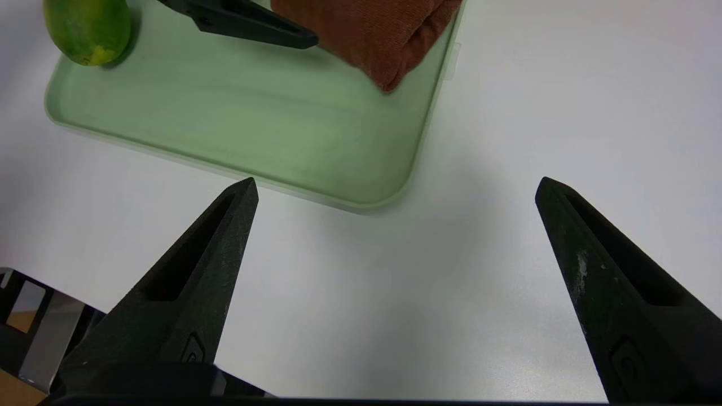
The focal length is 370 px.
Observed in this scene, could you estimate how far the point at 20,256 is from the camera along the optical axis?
1.128 feet

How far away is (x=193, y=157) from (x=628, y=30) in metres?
0.338

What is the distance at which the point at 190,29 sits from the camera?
0.341m

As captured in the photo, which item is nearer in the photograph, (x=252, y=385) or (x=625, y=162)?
(x=625, y=162)

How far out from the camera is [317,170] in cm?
27.9

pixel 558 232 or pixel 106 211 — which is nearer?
pixel 558 232

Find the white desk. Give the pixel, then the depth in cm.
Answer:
(507, 141), 24.9 cm

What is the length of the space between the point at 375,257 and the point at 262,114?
151mm

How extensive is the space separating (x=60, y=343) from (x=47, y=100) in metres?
0.286

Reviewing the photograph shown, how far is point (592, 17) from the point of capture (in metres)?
0.250

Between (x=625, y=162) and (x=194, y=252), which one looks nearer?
(x=194, y=252)

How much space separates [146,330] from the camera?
0.216 feet

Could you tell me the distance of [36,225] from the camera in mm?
346

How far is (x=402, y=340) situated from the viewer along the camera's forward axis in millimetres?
241

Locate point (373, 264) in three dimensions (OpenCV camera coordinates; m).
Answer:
(0.006, 0.041, 0.257)

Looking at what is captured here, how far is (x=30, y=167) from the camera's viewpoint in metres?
0.364

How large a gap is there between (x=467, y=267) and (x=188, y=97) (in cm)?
27.7

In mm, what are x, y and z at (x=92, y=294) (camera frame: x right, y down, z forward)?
(-236, 77, 315)
